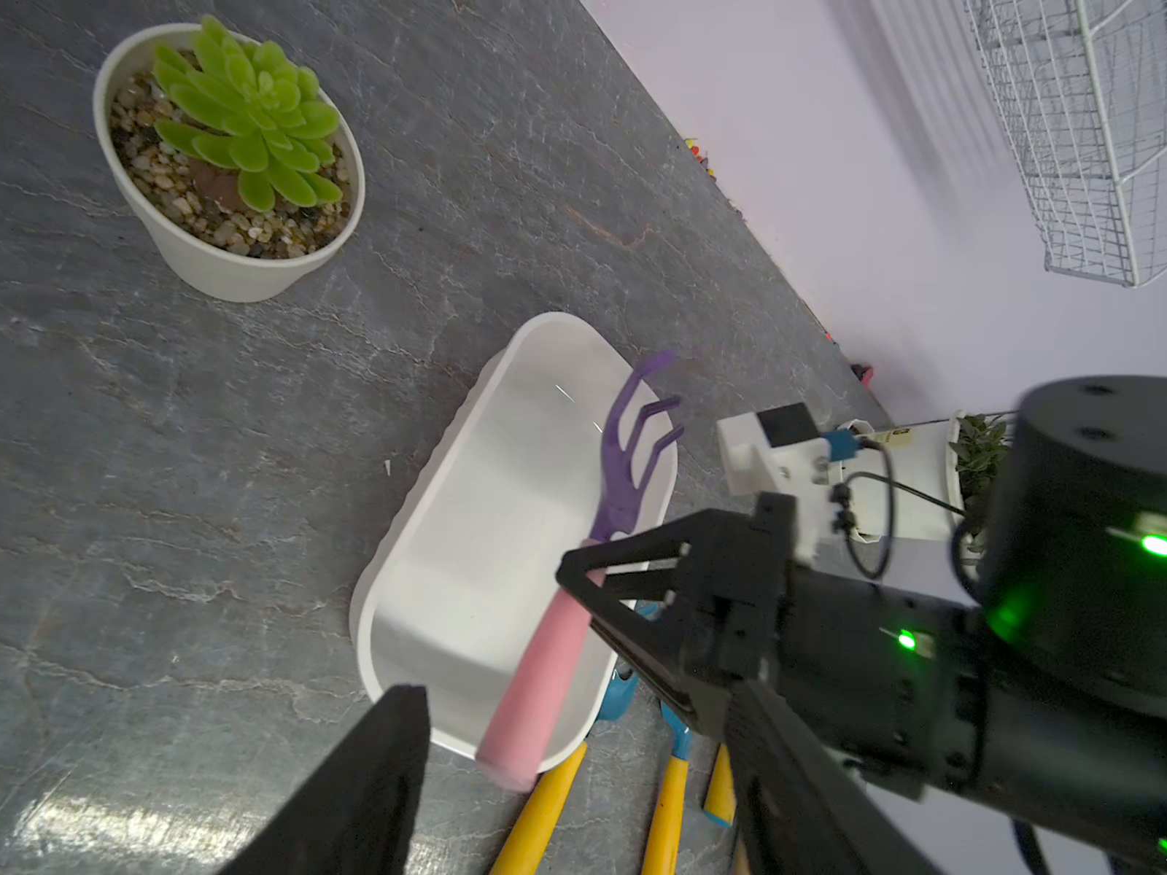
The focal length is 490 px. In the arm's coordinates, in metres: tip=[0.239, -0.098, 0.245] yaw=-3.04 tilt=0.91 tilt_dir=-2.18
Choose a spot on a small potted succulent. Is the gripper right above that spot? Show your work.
Small potted succulent: pixel (230, 150)
Spot straight below the gripper: (570, 709)
Offset right in the image ~ -0.058 m
Offset up in the image ~ 0.155 m
Image right, in the arm's axes = (cos(yaw), sin(yaw)) = (cos(-3.04), sin(-3.04)) = (-0.995, -0.101)
Image up, in the arm's axes = (-sin(yaw), cos(yaw)) = (0.101, -0.995)
Move = offset right * image right + offset up * image up = -0.058 * (-0.995, -0.101) + 0.155 * (0.101, -0.995) = (0.073, -0.148) m
Target = tip + move = (0.239, -0.098) + (0.073, -0.148) = (0.312, -0.246) m
Distance to move = sqrt(0.073**2 + (-0.148)**2) = 0.165 m
Lined up (within 0.02 m)? 0.165 >= 0.02, so no
